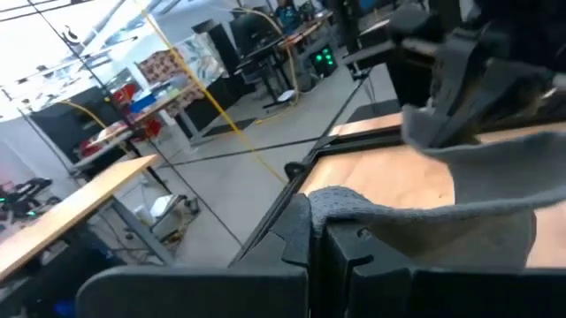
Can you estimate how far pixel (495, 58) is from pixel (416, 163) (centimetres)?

That's roughly 44.9 cm.

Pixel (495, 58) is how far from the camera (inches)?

That's 8.2 in.

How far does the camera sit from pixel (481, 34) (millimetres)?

210 mm, roughly.

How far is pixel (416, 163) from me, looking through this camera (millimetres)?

Around 630 mm.

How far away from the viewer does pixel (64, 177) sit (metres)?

2.744 m from the camera.

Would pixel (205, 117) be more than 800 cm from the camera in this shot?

No

